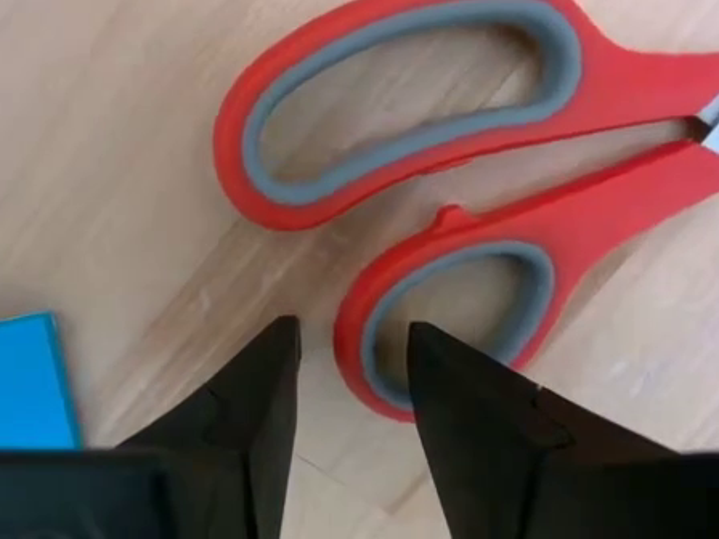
the scissors at [610, 87] offset left or right (mm) = 45 to the right
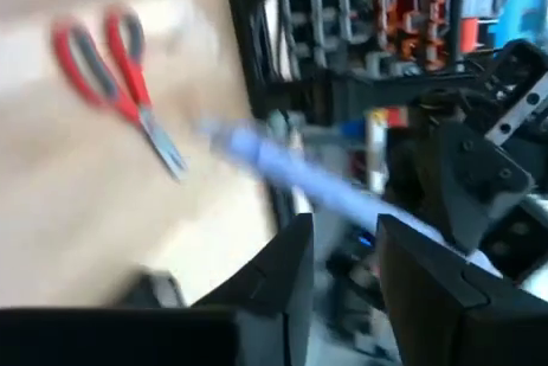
the bluish-grey pen at [276, 162] offset left or right (mm) = 21 to the left
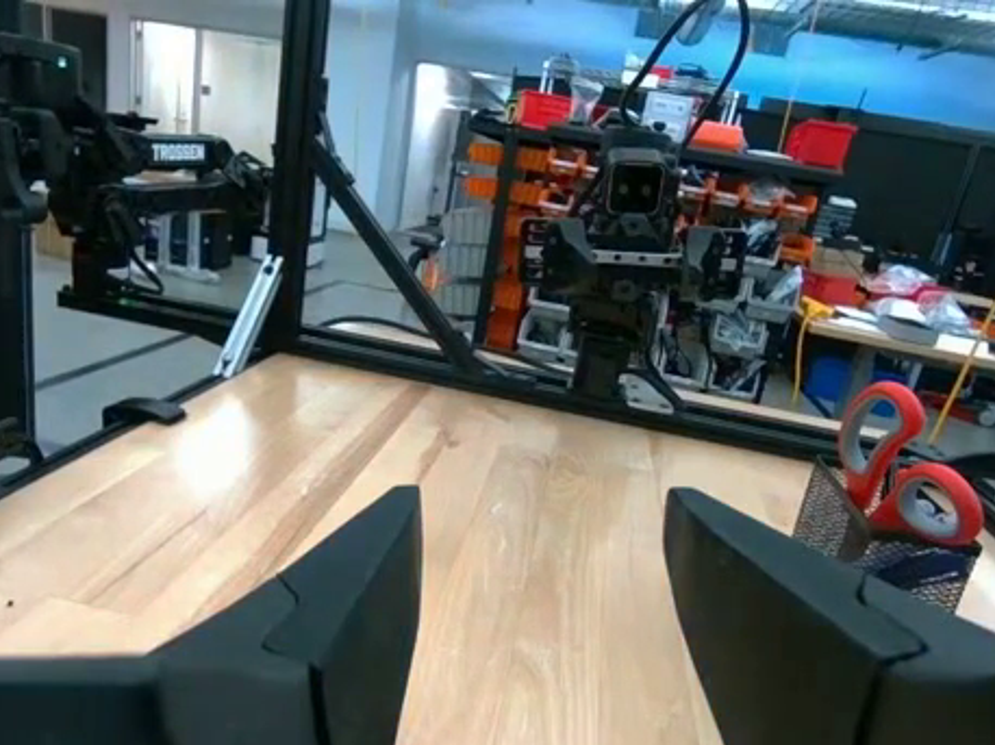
the organizer at [833, 528] offset left or right (mm) = 192 to the right
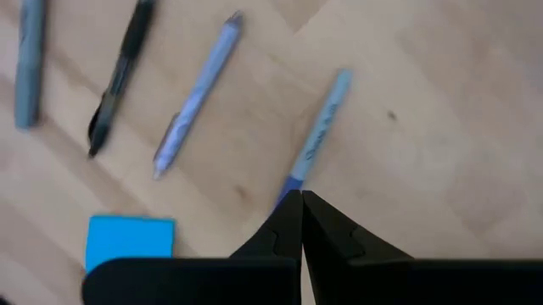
the grey marker at [32, 60] offset left or right (mm) = 193 to the left
